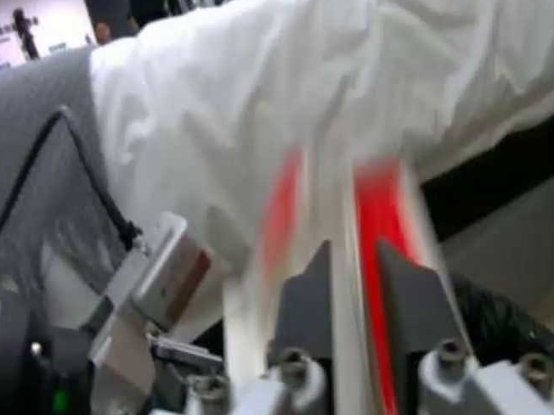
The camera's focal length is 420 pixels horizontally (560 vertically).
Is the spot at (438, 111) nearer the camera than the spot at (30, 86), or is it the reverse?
spot at (30, 86)

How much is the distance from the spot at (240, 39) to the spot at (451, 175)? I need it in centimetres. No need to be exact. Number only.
37

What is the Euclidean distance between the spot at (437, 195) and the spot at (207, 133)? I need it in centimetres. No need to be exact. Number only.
38

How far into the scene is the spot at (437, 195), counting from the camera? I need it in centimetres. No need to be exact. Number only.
65

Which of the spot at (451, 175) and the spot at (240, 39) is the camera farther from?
spot at (451, 175)

